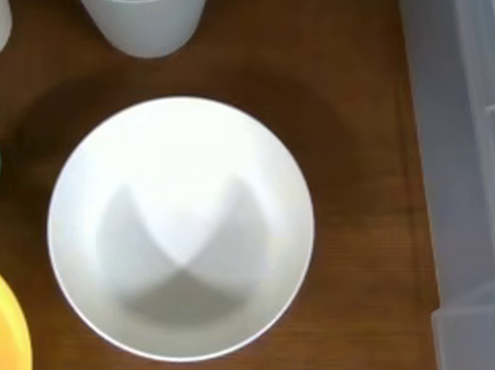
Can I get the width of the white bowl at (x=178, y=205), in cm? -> The real-world width of the white bowl at (x=178, y=205) is close to 12.1 centimetres.
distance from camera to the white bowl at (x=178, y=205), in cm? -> From the viewpoint of this photo, the white bowl at (x=178, y=205) is 34.8 centimetres away.
